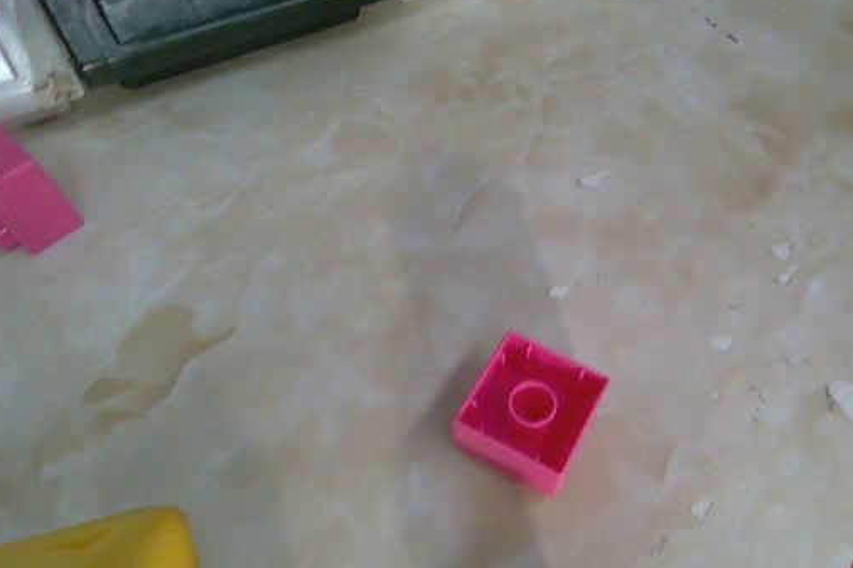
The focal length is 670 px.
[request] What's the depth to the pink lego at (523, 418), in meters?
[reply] About 0.178 meters.
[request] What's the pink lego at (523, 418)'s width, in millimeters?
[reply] 31 millimeters
